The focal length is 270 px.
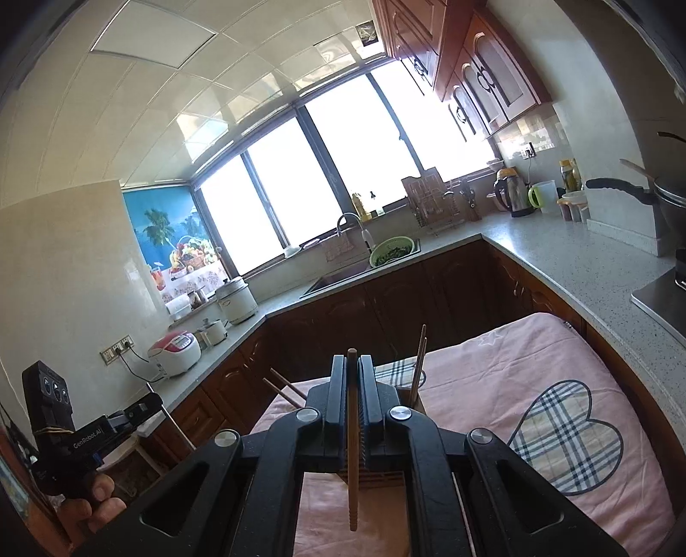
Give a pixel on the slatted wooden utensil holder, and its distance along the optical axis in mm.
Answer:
(373, 476), 291 mm

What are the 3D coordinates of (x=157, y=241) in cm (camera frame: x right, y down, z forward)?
(-141.7, -30.1, 164.2)

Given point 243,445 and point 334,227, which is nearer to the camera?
point 243,445

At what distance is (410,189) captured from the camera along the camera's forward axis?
163.2cm

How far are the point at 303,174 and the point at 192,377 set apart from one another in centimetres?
167.9

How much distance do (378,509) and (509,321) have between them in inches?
46.77

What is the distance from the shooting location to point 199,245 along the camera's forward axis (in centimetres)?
207.6

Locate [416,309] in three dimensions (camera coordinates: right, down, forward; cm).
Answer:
(40.3, 17.0, 141.6)

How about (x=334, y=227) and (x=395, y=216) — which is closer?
(x=395, y=216)

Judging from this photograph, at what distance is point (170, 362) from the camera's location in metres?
1.093

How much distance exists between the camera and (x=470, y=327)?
1.366 metres

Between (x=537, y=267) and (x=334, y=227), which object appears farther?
(x=334, y=227)

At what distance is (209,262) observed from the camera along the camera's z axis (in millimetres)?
2133

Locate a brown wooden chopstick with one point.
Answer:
(352, 463)

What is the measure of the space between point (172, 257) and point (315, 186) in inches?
49.91

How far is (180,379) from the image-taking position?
1.089 meters

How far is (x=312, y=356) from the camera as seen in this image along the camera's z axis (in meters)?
1.656

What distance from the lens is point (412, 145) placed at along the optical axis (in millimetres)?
1771

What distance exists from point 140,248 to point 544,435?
2.061 m
